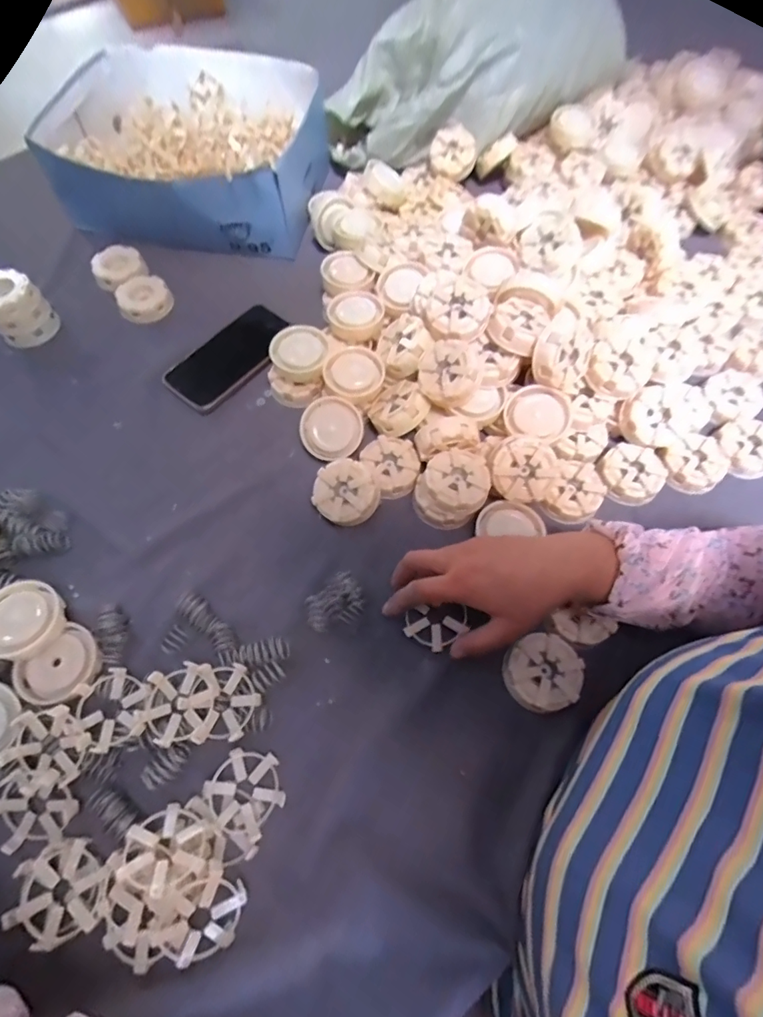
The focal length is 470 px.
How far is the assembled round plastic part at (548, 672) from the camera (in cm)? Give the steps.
Edge pixels: (501, 671), (584, 671)
Real size ≈ 7.5 cm
Size in the image = 584 − 501 = 83 px
Depth = focal length × real size ÷ size in the image = 470 × 7.5 ÷ 83 = 42.5 cm
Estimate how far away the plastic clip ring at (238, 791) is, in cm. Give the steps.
Edge pixels: (275, 757), (219, 826)
Real size ≈ 7.1 cm
Size in the image = √((275 − 219)² + (826 − 757)²) = 89 px
Depth = focal length × real size ÷ size in the image = 470 × 7.1 ÷ 89 = 37.5 cm
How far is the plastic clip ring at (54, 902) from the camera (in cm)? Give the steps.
Edge pixels: (54, 842), (54, 949)
Real size ≈ 8.0 cm
Size in the image = 949 − 842 = 107 px
Depth = focal length × real size ÷ size in the image = 470 × 8.0 ÷ 107 = 35.1 cm
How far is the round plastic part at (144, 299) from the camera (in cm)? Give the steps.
Edge pixels: (115, 299), (174, 299)
Real size ≈ 7.7 cm
Size in the image = 174 − 115 = 59 px
Depth = focal length × real size ÷ size in the image = 470 × 7.7 ÷ 59 = 61.3 cm
